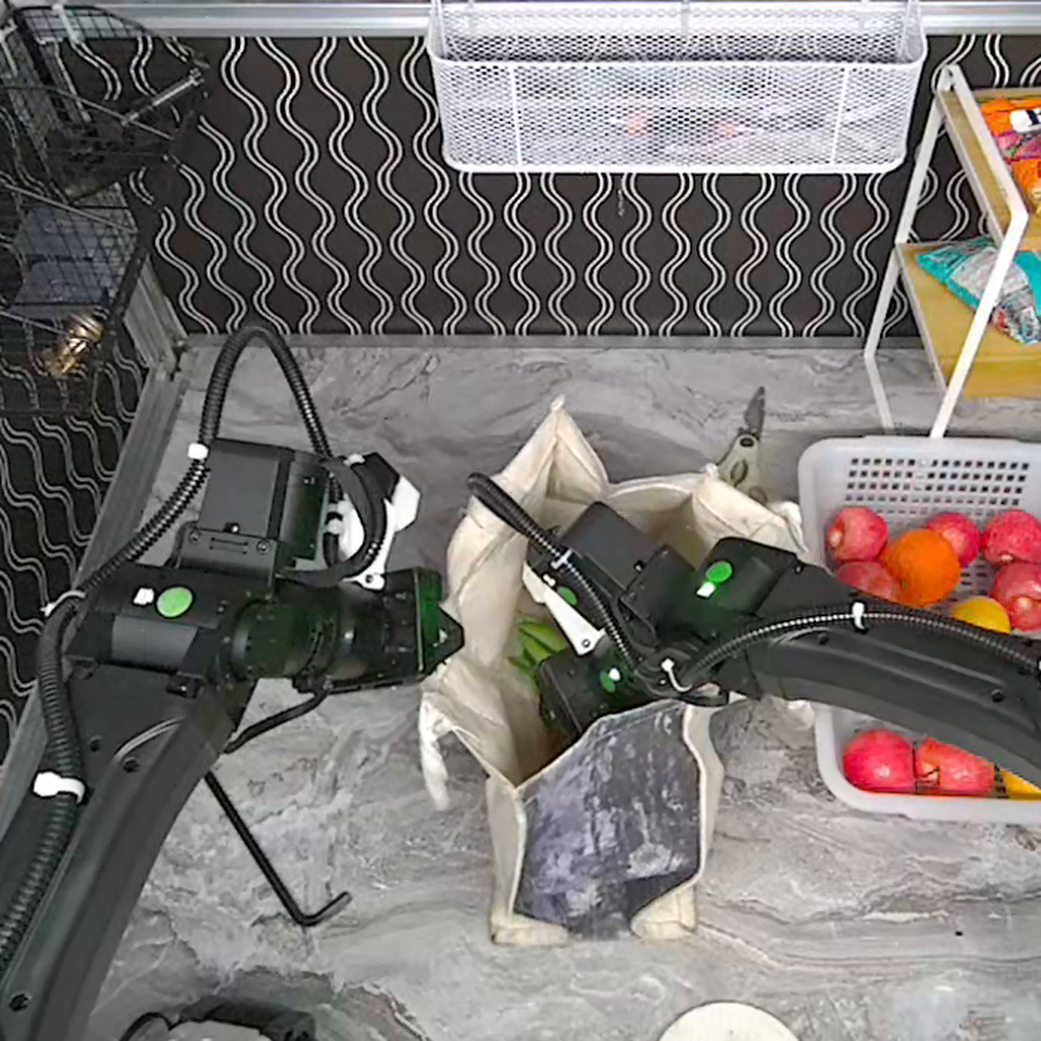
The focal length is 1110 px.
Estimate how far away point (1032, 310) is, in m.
1.016
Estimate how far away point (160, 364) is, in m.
1.261
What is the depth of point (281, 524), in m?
0.593
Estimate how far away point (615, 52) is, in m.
0.605
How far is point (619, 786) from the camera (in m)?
0.733
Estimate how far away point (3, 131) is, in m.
0.983
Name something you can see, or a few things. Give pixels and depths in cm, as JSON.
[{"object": "black hex key", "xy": [342, 898], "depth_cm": 85.8}, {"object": "red apple", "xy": [876, 759], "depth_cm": 86.6}]
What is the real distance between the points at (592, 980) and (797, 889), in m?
0.170
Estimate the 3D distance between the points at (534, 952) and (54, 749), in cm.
47.5
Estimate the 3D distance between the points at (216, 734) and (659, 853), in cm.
36.8
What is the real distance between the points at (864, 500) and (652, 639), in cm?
46.6
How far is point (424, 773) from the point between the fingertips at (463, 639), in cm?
9.3
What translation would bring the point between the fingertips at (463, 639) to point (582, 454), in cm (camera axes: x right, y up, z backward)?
7.9, 12.7, -5.4
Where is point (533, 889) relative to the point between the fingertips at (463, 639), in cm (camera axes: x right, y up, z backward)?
4.8, -16.9, 0.4
